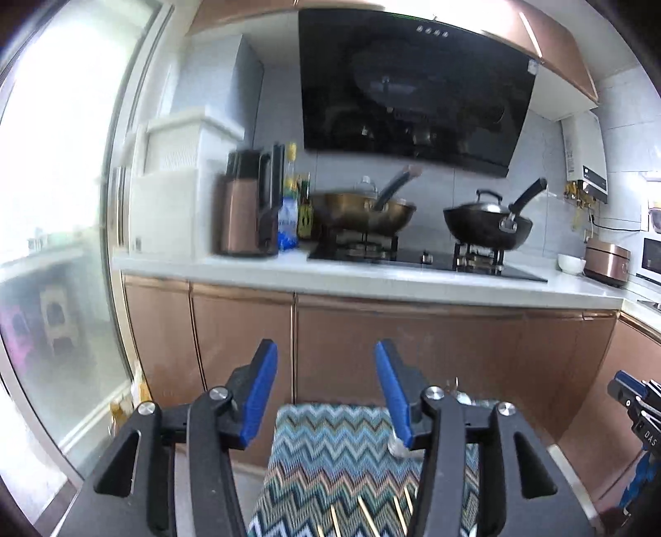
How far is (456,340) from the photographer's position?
51.3cm

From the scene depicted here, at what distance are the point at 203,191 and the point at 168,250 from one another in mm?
164

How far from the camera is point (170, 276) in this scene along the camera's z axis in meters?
0.532

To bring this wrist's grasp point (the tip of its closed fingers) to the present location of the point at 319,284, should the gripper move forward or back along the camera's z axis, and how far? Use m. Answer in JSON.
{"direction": "forward", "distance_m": 0.370}

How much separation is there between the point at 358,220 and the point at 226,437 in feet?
2.145

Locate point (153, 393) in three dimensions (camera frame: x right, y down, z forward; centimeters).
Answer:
(-59.9, 39.8, 65.5)

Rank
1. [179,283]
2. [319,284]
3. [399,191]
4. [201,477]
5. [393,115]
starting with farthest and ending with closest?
[399,191], [393,115], [179,283], [319,284], [201,477]

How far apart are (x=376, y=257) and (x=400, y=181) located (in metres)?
0.260

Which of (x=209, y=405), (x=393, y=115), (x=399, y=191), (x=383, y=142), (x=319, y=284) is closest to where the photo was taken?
(x=209, y=405)

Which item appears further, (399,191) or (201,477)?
(399,191)

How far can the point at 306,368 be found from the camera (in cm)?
56.1

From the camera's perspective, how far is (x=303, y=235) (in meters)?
0.967

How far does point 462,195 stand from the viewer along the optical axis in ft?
3.162

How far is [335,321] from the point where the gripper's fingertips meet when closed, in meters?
0.398

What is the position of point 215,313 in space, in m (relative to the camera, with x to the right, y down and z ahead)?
(-0.260, 0.083, 0.548)

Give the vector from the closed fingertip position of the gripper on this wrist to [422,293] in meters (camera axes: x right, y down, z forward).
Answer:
(0.191, -0.005, 0.355)

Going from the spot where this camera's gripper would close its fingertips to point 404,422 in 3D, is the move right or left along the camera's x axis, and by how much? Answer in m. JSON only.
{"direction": "right", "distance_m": 0.025}

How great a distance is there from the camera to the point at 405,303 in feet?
1.642

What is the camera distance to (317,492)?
33.0 centimetres

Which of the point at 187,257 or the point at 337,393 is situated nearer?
the point at 187,257

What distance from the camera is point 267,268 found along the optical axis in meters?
0.503

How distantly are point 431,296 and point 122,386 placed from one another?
116.2cm

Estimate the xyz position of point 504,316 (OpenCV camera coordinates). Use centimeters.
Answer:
(41.9, 9.1, 48.9)

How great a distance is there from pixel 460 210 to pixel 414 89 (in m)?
0.409

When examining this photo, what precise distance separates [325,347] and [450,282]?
0.300 m

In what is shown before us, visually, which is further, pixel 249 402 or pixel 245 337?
pixel 245 337

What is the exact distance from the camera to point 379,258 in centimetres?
66.7
